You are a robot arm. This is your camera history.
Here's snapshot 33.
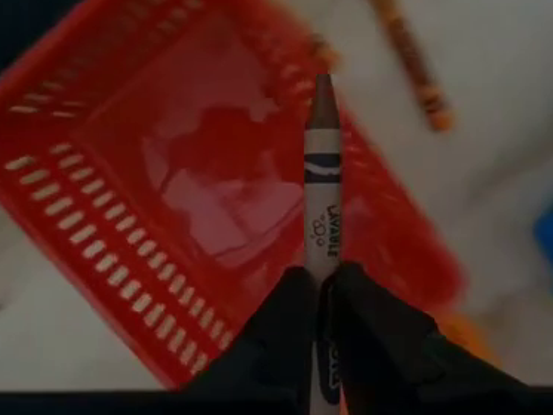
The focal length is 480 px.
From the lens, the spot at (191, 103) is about 20.9 centimetres away.
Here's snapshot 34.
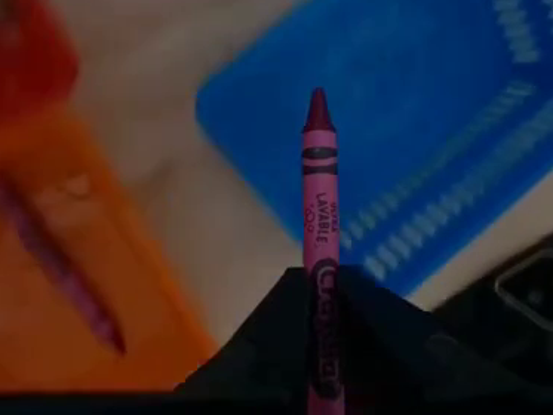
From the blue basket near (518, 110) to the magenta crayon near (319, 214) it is 16.5 centimetres.
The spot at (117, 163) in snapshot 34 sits 19.4 centimetres from the camera.
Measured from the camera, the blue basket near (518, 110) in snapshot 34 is 22.2 centimetres away.
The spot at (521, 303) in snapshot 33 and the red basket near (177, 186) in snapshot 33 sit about 17.4 centimetres from each other.
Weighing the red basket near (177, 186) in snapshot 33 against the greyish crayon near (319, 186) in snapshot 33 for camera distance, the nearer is the greyish crayon.
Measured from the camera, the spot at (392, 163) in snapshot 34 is 23.4 centimetres away.
